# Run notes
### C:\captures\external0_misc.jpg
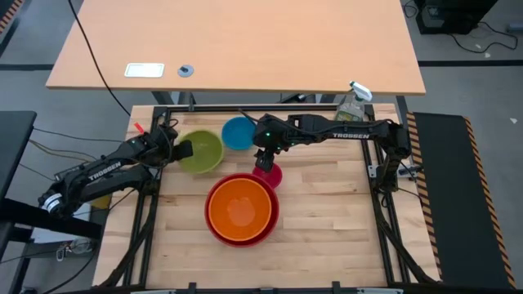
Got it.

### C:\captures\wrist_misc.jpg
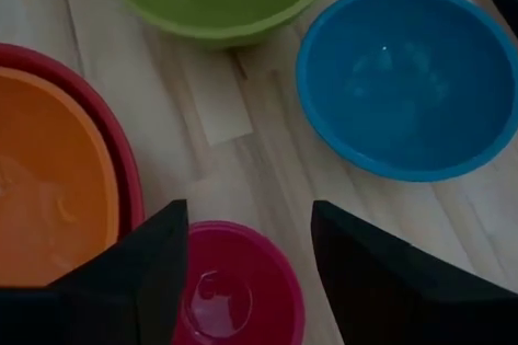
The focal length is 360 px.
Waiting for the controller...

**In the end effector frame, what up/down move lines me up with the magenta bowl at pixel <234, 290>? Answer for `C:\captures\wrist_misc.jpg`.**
down: 5.5 inches

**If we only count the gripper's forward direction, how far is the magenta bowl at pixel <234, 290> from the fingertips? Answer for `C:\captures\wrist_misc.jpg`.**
4.9 inches

